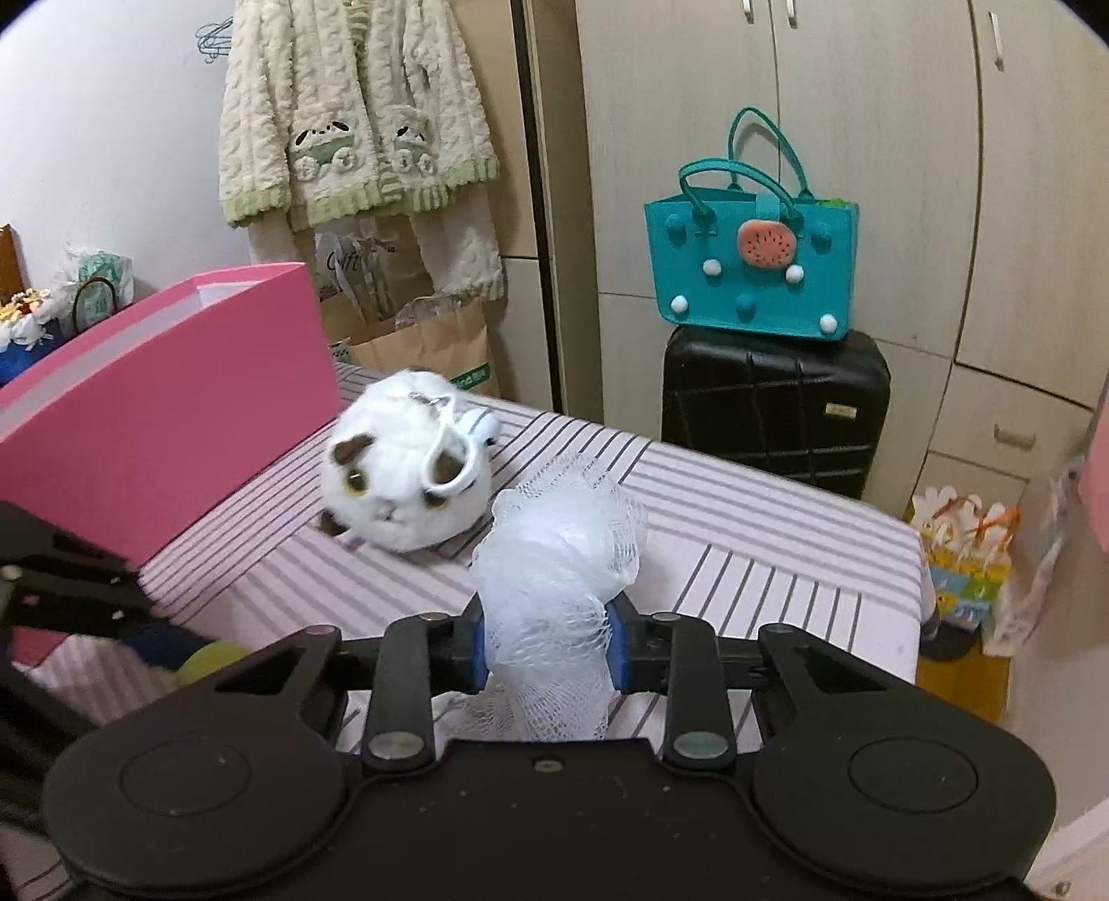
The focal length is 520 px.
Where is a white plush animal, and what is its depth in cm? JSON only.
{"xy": [406, 479], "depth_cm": 18.6}
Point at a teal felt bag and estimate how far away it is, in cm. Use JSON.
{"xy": [753, 271], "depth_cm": 64.4}
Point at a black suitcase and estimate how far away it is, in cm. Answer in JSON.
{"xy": [773, 409], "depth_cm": 69.0}
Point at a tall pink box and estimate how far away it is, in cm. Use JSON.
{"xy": [174, 403], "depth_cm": 22.5}
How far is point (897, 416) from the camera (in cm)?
79.2
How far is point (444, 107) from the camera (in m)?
0.83
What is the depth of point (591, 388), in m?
1.15
